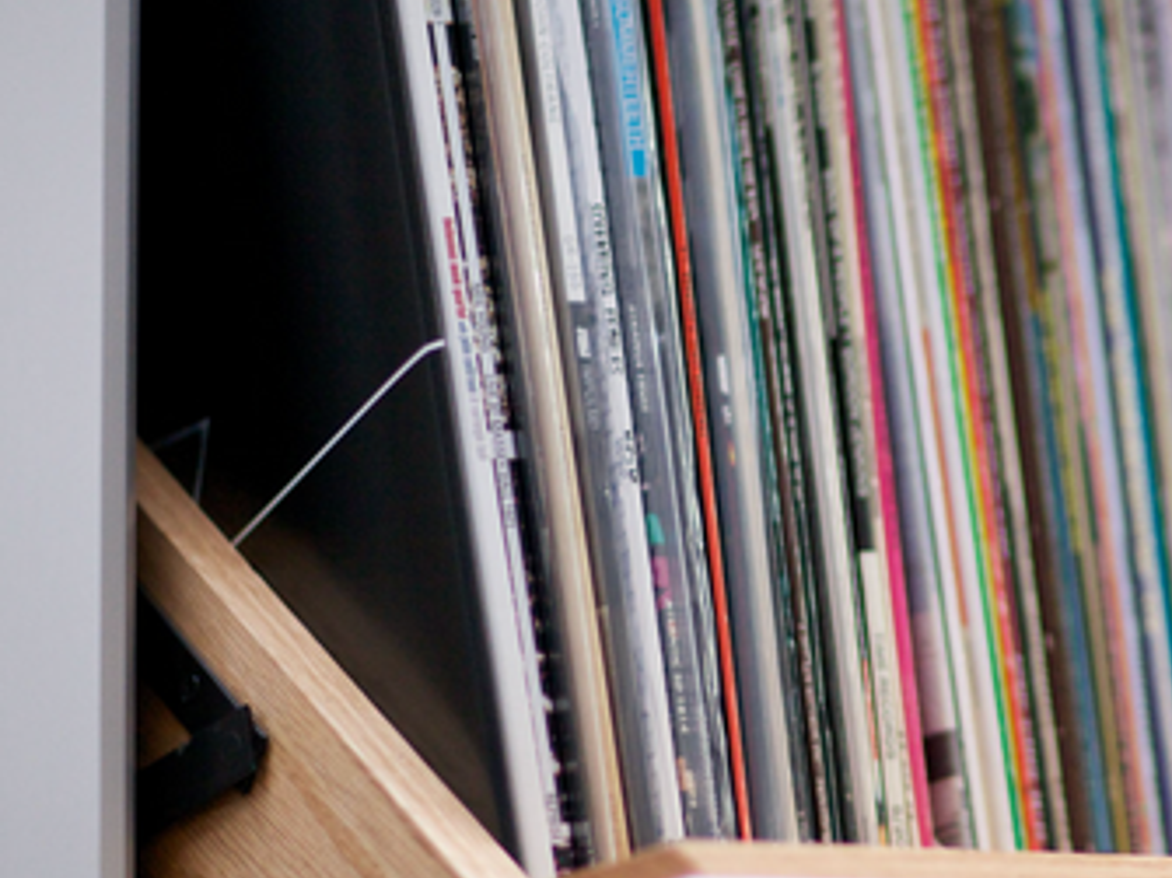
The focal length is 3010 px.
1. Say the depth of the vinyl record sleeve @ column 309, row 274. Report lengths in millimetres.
882 millimetres
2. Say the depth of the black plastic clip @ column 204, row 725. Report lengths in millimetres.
855 millimetres
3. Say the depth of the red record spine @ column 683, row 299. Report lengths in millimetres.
901 millimetres
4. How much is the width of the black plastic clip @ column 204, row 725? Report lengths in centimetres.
3.5 centimetres
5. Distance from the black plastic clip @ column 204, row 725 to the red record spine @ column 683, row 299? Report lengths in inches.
7.4 inches
